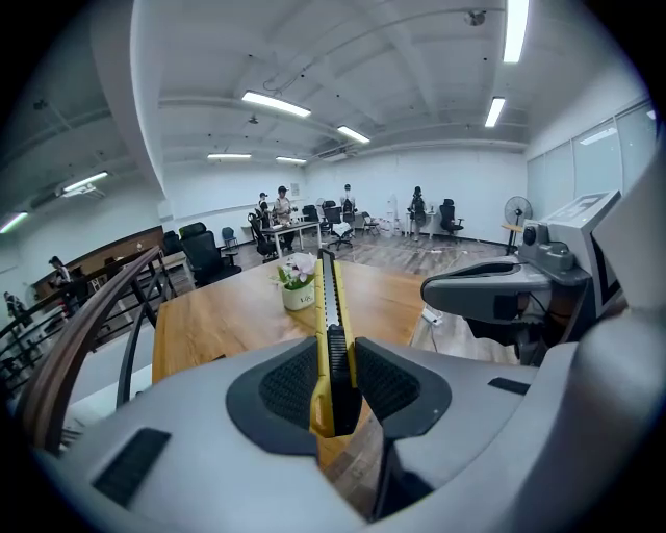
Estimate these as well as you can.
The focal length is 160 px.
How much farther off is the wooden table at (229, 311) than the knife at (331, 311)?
About 0.42 m
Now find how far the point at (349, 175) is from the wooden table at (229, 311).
About 6.11 m
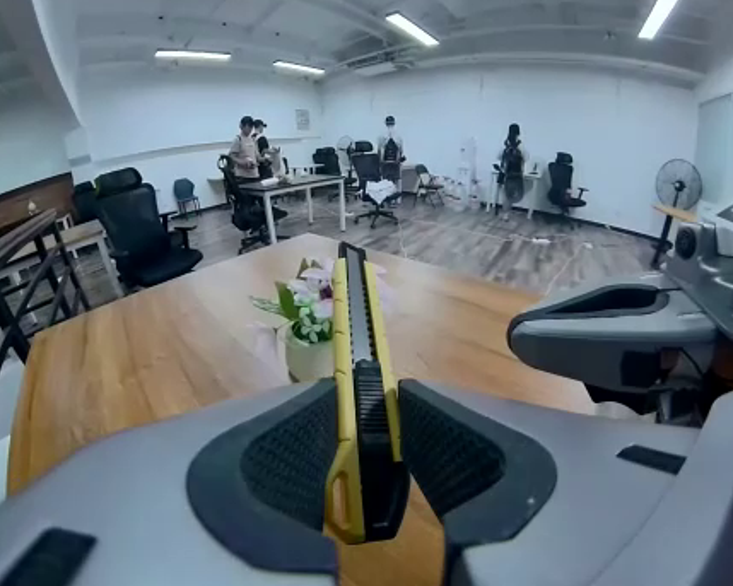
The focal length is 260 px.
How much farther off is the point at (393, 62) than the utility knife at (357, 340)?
About 3.90 m
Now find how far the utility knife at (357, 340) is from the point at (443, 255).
About 2.79 m
